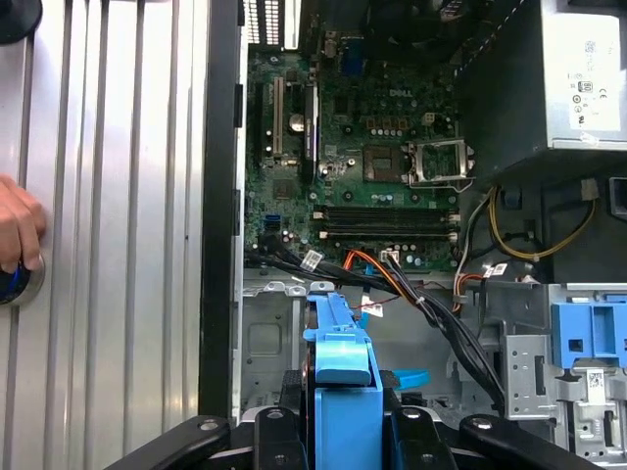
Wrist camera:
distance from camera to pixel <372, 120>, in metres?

0.433 metres

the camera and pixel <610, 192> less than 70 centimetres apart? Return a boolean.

true

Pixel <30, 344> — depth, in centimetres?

40.6 centimetres

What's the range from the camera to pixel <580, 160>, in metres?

0.327 metres

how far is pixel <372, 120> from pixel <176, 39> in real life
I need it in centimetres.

24.7 centimetres

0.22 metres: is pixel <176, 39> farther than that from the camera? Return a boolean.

true

